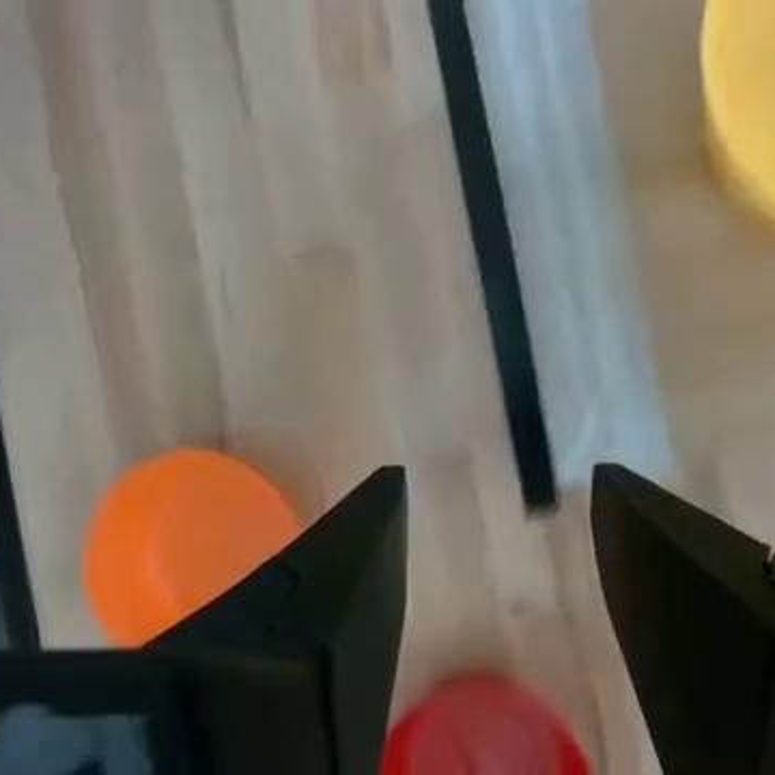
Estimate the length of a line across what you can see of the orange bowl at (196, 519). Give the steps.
True span ~ 10.7 cm
Edges: (87, 590), (259, 475)
Apparent span = sqrt((259 - 87)**2 + (590 - 475)**2) = 207 px
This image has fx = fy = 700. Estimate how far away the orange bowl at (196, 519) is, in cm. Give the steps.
Depth = focal length * true span / apparent span = 700 * 10.7 / 207 = 36.2 cm
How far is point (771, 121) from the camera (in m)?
0.234
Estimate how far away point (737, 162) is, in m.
0.230
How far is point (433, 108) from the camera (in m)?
0.395
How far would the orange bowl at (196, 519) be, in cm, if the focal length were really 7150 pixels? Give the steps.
Depth = focal length * true span / apparent span = 7150 * 10.7 / 207 = 369.6 cm
